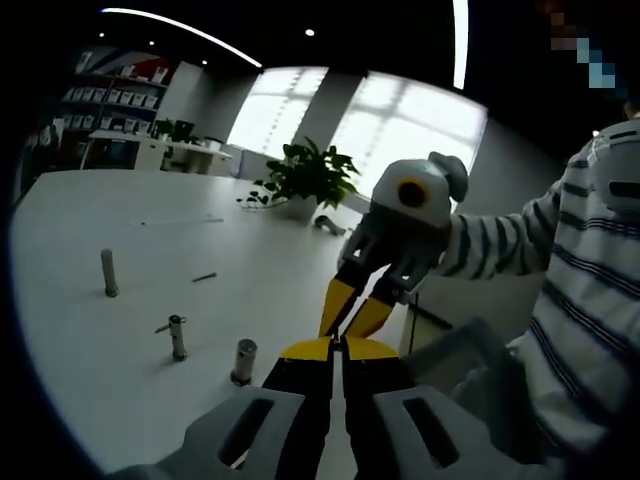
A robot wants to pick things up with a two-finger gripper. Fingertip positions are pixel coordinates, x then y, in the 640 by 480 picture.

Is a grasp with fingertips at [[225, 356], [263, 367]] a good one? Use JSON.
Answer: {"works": true}

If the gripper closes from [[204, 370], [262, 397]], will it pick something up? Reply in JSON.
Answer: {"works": false, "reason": "misses"}

